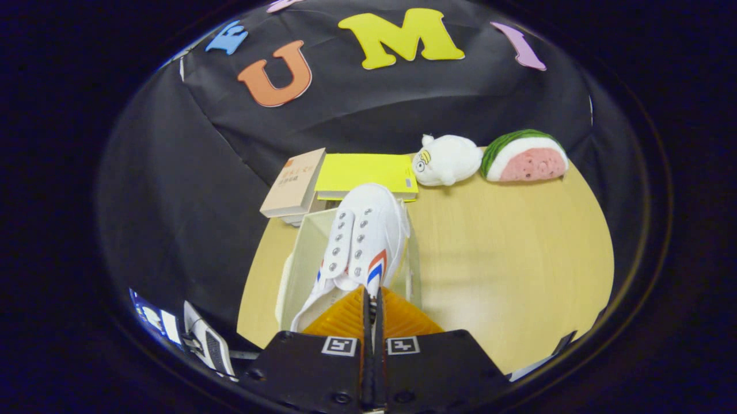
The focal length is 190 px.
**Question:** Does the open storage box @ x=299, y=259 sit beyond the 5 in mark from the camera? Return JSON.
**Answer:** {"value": true}

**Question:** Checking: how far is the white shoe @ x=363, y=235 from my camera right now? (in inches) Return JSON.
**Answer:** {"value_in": 6.2}

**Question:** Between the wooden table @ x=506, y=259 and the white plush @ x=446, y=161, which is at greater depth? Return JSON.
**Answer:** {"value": "white plush"}

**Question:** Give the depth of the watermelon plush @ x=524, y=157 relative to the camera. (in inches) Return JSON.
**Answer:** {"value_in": 12.8}

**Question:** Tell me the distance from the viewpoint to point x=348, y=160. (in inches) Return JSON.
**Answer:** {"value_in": 20.7}

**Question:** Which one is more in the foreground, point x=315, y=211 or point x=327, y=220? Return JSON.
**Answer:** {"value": "point x=327, y=220"}

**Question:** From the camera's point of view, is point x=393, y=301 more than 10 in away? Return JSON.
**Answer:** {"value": false}

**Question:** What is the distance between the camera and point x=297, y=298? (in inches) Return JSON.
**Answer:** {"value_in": 10.1}

